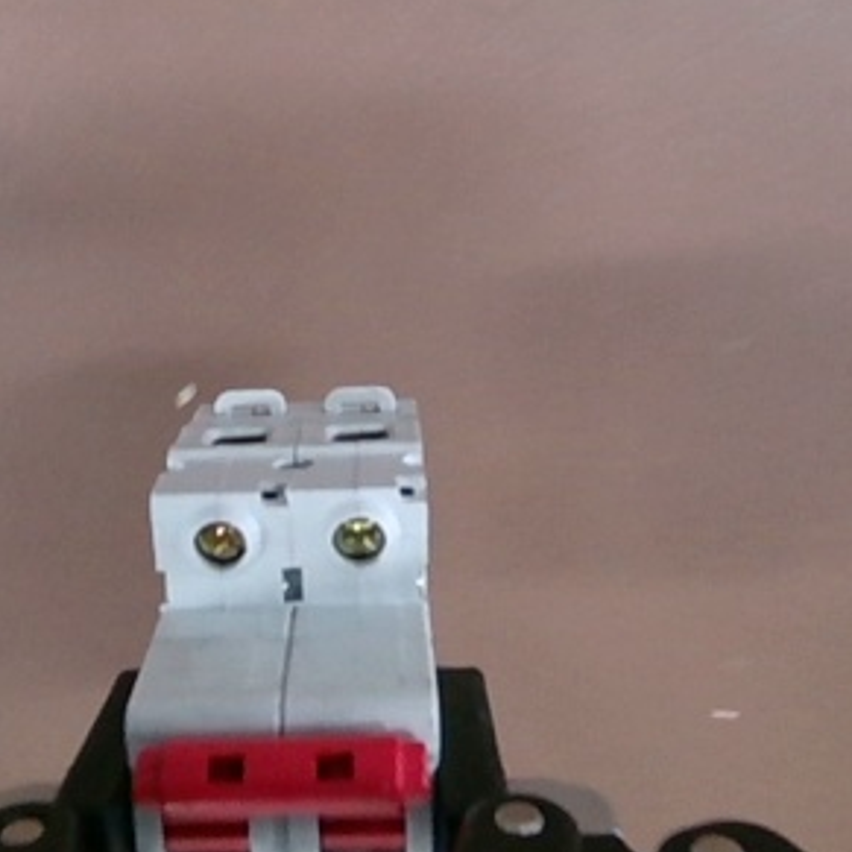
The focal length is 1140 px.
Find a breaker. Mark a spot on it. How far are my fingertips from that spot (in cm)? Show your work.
Where the fingertips would meet: at (298, 727), depth ≈ 16.4 cm
Breaker: at (285, 698), depth ≈ 13.8 cm
Forward = object depth - fingertip depth = 13.8 - 16.4 = -2.6 cm
Right of the fingertips ≈ 0.0 cm
Down from the fingertips ≈ -1.3 cm
Distance = sqrt(forward^2 + right^2 + down^2) = sqrt((-2.6)^2 + 0.0^2 + (-1.3)^2) = 2.9 cm
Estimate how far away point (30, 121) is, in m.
0.263
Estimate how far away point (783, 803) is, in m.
0.295
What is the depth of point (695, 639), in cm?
28.4
